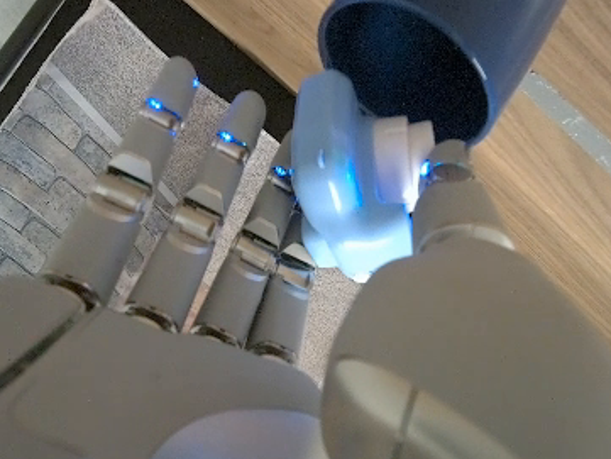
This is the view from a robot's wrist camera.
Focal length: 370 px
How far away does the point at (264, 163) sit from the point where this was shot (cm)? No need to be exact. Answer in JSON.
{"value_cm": 42}
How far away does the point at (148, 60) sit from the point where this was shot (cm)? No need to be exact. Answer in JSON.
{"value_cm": 39}
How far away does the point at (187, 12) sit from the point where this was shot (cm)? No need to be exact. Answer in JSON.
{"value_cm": 45}
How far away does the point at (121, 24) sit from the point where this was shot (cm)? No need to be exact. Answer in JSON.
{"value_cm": 35}
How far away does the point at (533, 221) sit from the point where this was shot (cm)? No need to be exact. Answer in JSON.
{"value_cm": 40}
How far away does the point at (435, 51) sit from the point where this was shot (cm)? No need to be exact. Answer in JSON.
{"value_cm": 19}
